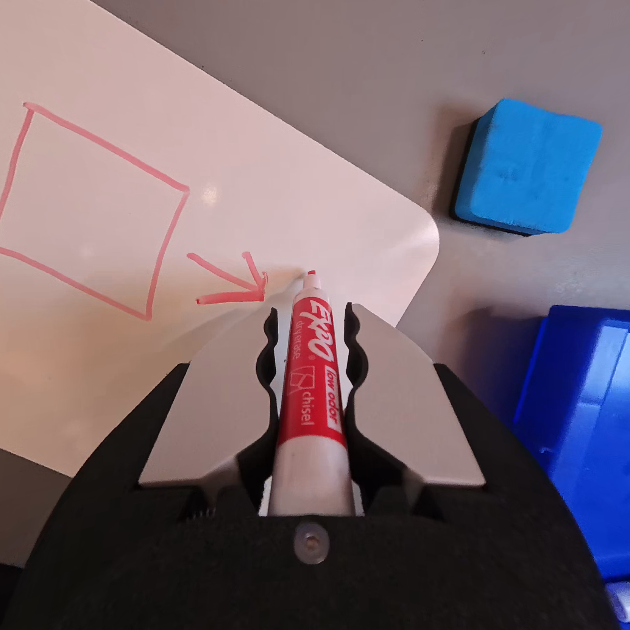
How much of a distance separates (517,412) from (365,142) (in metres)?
0.159

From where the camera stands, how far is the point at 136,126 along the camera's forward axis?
5.91 inches

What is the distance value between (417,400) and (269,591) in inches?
2.12

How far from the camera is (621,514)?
0.635ft

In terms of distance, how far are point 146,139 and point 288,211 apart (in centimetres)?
7.5

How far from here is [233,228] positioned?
159mm

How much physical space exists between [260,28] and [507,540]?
204 mm

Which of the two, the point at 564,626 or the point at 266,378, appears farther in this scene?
the point at 266,378

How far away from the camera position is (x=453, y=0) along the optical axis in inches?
5.84

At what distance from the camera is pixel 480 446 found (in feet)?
0.223

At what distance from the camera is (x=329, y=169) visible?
157 mm

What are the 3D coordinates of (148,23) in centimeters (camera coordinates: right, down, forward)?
(-7.5, -13.2, 14.4)

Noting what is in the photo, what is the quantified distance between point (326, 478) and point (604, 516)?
247 millimetres

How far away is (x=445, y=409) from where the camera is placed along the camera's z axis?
0.255 feet

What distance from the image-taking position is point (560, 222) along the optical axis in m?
0.145

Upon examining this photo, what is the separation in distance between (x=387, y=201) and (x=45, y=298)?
0.610ft

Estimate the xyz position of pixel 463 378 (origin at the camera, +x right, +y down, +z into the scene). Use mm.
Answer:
(87, 38, 177)

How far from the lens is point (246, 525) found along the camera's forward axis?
50mm

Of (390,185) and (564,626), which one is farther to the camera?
(390,185)

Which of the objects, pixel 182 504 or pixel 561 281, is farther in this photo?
pixel 561 281

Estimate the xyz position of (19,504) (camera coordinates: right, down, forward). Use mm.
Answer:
(-180, 116, 178)

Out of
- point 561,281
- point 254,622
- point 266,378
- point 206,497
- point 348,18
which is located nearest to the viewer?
point 254,622

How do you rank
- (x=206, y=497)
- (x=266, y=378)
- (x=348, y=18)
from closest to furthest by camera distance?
1. (x=206, y=497)
2. (x=266, y=378)
3. (x=348, y=18)
